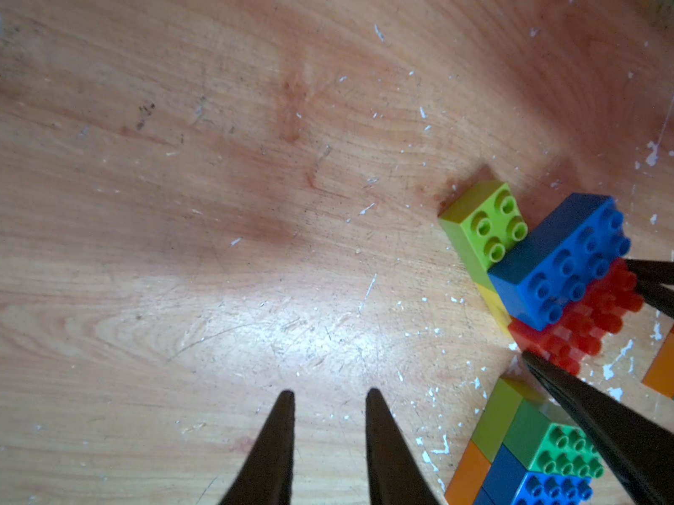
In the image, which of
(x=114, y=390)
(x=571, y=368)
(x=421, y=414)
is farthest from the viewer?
(x=421, y=414)

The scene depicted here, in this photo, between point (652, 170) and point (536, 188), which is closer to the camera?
point (536, 188)

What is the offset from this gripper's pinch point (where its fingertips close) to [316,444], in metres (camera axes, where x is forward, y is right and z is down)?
(0.076, -0.010, 0.060)

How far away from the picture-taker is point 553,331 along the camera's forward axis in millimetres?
159

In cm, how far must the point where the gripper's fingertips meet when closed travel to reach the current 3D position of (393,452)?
3.1

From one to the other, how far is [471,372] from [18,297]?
0.241 m

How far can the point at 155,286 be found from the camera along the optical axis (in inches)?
4.98

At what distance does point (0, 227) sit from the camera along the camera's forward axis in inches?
4.16

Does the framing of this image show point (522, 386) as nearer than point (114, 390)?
No

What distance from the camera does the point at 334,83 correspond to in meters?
0.128

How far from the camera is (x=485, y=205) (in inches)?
5.69

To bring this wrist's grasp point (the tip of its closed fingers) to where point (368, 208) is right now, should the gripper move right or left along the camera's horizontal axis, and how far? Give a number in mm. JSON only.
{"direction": "right", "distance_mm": 19}

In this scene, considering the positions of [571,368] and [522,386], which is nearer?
[571,368]

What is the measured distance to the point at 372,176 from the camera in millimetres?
143

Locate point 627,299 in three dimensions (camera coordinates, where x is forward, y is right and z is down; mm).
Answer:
(158, 157, 24)

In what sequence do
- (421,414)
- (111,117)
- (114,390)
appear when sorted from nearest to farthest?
(111,117), (114,390), (421,414)

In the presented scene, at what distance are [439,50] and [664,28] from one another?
15.4 cm

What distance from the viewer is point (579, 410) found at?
14.8cm

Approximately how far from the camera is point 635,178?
19.4cm

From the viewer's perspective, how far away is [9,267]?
4.31 inches

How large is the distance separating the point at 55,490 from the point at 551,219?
29.0 cm

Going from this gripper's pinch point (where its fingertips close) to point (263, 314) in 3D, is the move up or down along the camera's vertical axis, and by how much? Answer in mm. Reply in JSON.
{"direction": "up", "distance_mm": 19}

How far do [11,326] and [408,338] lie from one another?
188mm

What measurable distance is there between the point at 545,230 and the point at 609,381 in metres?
0.172

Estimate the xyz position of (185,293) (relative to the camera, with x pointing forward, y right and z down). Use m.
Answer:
(0.131, -0.071, 0.018)

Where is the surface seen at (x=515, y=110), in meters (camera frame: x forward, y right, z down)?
(0.157, 0.098, -0.073)

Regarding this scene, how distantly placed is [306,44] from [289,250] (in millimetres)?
87
